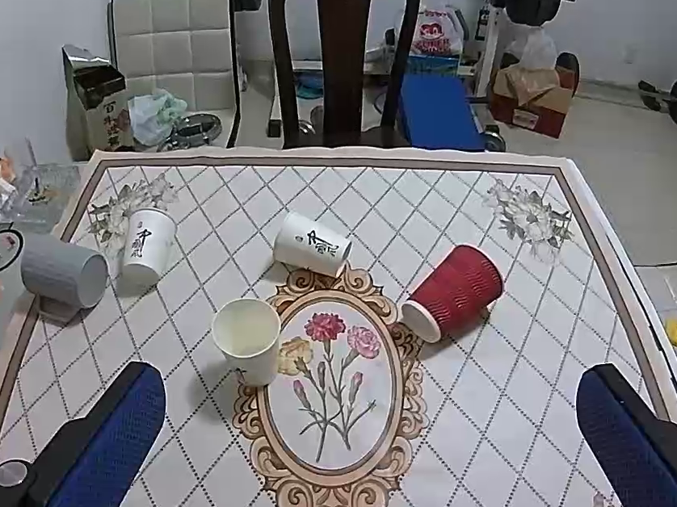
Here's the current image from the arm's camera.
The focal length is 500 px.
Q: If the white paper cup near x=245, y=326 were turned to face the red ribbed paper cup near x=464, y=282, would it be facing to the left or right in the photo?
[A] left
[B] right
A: B
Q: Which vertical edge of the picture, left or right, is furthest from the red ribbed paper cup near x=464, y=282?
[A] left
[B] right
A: A
